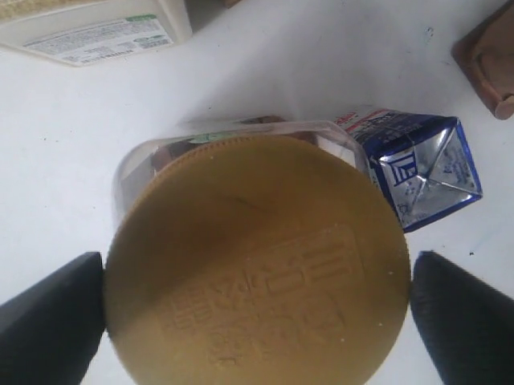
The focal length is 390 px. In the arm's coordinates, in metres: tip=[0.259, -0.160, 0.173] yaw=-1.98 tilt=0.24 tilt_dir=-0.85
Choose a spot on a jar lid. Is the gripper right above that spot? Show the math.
Jar lid: pixel (258, 268)
Where the gripper would land: (260, 279)
Offset right in the picture ≈ -0.002 m
Offset up in the picture ≈ 0.008 m
Picture right, in the arm's axes = (cos(yaw), sin(yaw)) = (cos(-1.98), sin(-1.98)) = (-0.398, -0.917)
Picture up, in the arm's axes = (-sin(yaw), cos(yaw)) = (0.917, -0.398)
Move = offset right * picture right + offset up * picture up = -0.002 * (-0.398, -0.917) + 0.008 * (0.917, -0.398) = (0.008, -0.001) m
Goal = tip + move = (0.259, -0.160) + (0.008, -0.001) = (0.267, -0.161) m
Distance to move = sqrt(0.008^2 + (-0.001)^2) = 0.008 m
Lined up (within 0.02 m)? 0.008 < 0.02, so yes
